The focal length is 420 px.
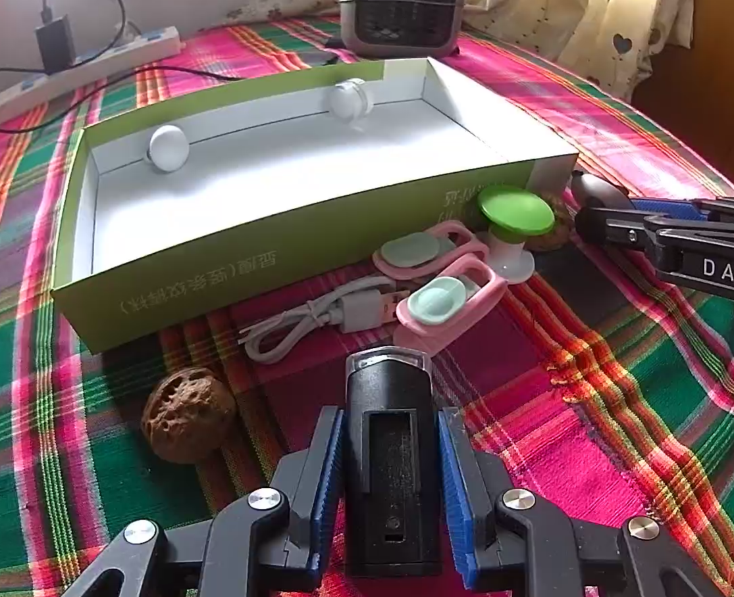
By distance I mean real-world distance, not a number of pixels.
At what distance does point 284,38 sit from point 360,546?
0.50 metres

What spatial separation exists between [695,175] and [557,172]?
0.23m

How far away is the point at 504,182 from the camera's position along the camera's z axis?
0.17m

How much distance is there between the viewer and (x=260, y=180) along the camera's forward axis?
20.6cm

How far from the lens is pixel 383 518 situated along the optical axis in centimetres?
9.1

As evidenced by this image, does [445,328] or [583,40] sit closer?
[445,328]

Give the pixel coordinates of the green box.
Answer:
(268,253)

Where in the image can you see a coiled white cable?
(315,317)

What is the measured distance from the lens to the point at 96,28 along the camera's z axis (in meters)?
0.41

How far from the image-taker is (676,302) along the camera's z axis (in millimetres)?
169

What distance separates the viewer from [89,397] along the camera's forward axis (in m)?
0.12

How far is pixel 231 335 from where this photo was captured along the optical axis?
14.7 centimetres

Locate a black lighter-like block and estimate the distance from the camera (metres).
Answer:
(387, 462), 0.099 metres

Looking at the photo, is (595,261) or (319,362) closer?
(319,362)

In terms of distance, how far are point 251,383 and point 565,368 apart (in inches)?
4.49

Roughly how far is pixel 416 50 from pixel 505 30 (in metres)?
0.53

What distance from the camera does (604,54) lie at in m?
0.72

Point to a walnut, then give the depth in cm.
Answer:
[187,414], 10.3 cm

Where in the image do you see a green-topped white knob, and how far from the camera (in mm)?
[514, 222], 151 mm

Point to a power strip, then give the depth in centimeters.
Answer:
(86, 74), 33.8 centimeters

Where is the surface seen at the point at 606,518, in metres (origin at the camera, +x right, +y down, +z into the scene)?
(0.077, 0.071, 0.105)

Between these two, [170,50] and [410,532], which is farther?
[170,50]

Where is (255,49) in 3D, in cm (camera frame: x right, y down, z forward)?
(-12.4, -27.1, 38.4)
